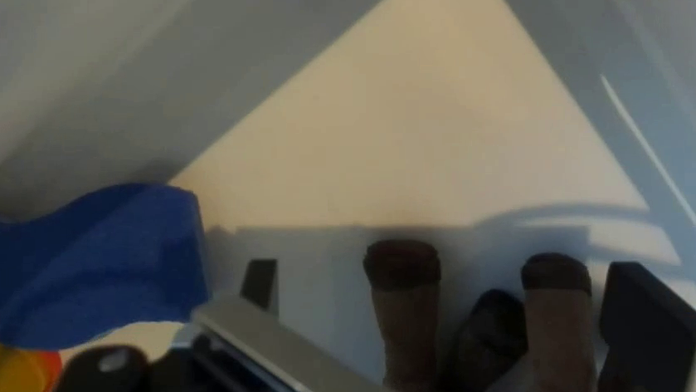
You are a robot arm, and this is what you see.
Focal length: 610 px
What is the depth value of point <21, 296>, in inches? Don't use digits.
twelve inches
what is distance of the spot seen at <405, 335> to the camera
(in inches) Don't use digits.
eleven inches
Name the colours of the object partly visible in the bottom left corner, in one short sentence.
It is yellow and orange-red.
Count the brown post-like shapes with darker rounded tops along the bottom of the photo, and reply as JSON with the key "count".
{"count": 2}
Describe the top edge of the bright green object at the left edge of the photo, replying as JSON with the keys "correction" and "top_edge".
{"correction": "the object at the left edge is blue, not green", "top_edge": "curved and wavy"}
